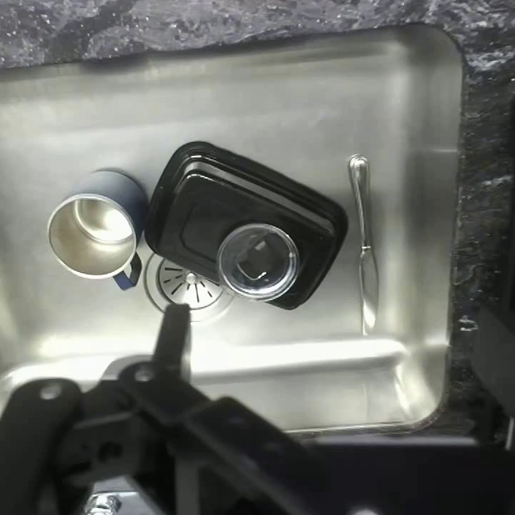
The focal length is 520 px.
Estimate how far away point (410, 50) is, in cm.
50.3
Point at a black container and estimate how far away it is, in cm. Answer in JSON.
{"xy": [239, 208], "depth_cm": 55.5}
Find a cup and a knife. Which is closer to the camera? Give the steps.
Cup: pixel (126, 192), depth ≈ 54.5 cm
Knife: pixel (365, 244), depth ≈ 61.9 cm
Comparison: 54.5 < 61.9
Closer: cup
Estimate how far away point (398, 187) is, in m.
0.579
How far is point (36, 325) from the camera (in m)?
0.677
